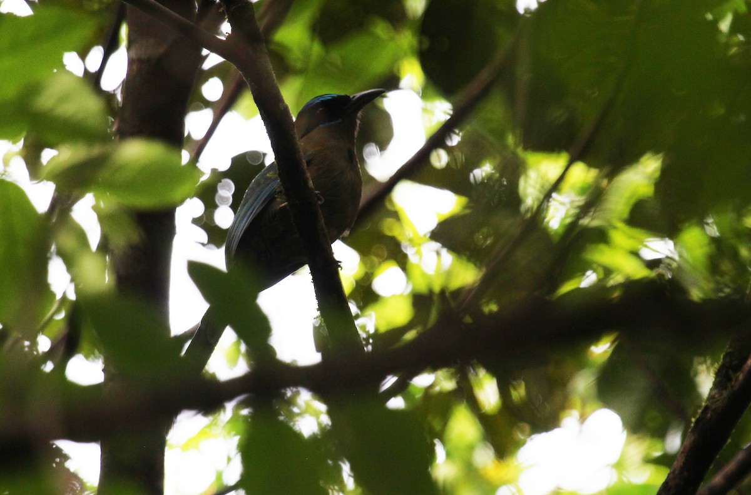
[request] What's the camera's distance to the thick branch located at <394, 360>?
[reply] about 60.3 centimetres
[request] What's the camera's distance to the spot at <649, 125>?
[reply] about 69.8 centimetres
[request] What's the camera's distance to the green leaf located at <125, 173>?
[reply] about 79.5 centimetres
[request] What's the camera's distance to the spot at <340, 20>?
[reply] about 111.3 centimetres
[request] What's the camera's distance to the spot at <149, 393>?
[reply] about 61.4 centimetres
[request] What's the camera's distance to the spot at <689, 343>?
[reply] about 58.7 centimetres
